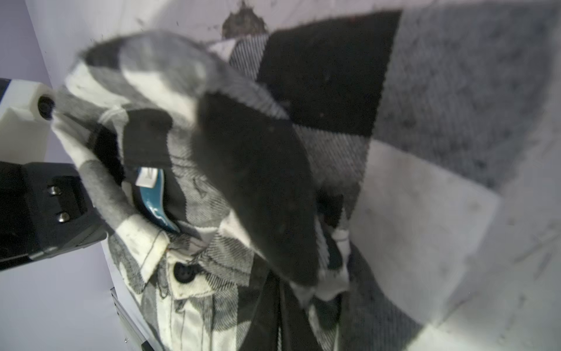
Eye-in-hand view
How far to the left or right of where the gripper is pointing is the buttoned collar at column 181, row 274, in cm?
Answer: left by 5 cm
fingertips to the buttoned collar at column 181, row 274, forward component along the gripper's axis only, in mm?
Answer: 8 mm
